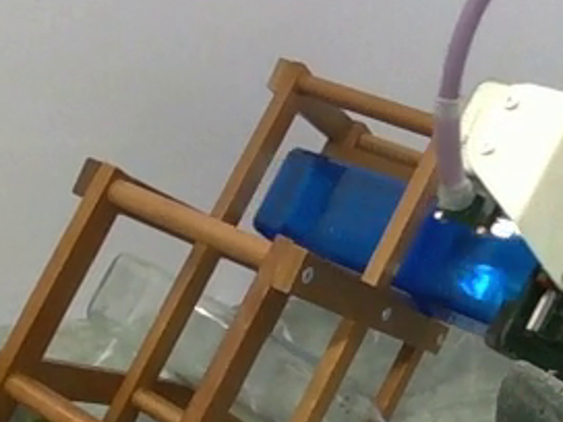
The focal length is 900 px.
* **range to the spot at [398, 298]:** 0.487 metres
* **less depth (the spot at [94, 396] vs the spot at [464, 408]):** The spot at [94, 396]
* **the spot at [280, 284] depth value:** 0.373 metres
* **depth of the spot at [236, 342]:** 0.375 metres
* **farther of the spot at [412, 222] and the spot at [141, 276]:** The spot at [141, 276]
